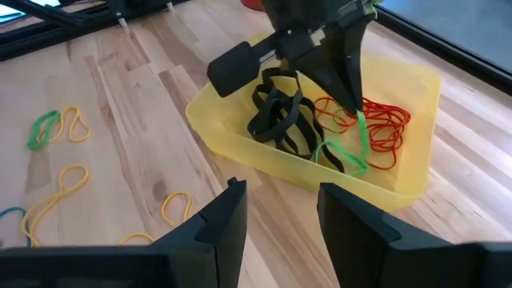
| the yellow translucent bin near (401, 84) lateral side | right |
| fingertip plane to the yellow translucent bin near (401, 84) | 26.9cm |
